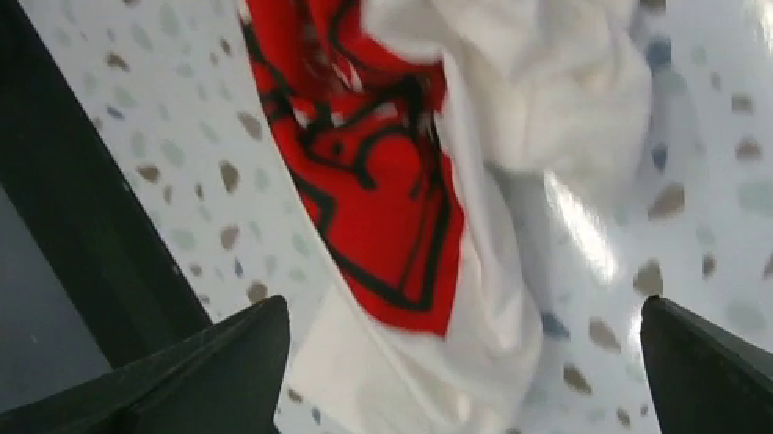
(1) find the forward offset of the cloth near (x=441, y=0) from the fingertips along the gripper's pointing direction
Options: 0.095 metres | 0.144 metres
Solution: 0.144 metres
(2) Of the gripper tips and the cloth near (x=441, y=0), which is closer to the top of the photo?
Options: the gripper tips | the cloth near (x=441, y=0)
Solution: the cloth near (x=441, y=0)
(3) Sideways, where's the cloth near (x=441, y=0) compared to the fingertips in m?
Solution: 0.010 metres left.
